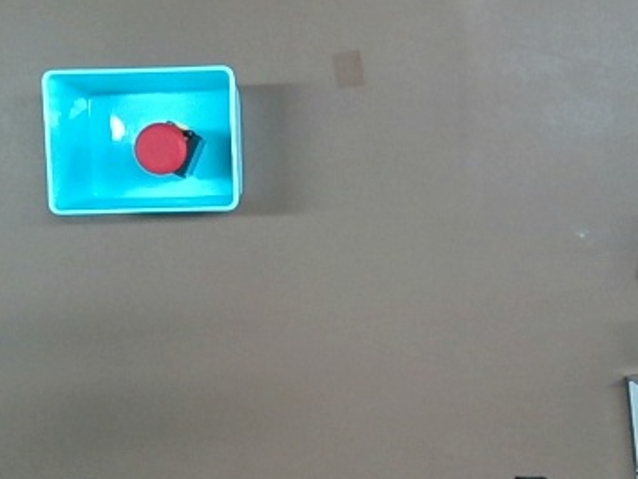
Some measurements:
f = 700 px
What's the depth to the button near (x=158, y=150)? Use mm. Roughly 523 millimeters from the viewpoint.
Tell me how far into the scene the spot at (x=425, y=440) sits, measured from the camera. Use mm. The depth is 616 millimeters.
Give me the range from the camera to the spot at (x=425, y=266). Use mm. 603 millimeters or so.
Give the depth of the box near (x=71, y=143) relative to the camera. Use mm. Estimated at 567 millimeters.
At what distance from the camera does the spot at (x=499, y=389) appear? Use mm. Its depth is about 610 millimeters.
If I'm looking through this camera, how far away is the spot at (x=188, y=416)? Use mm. Close to 621 millimeters.
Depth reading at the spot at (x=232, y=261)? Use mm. About 608 millimeters.
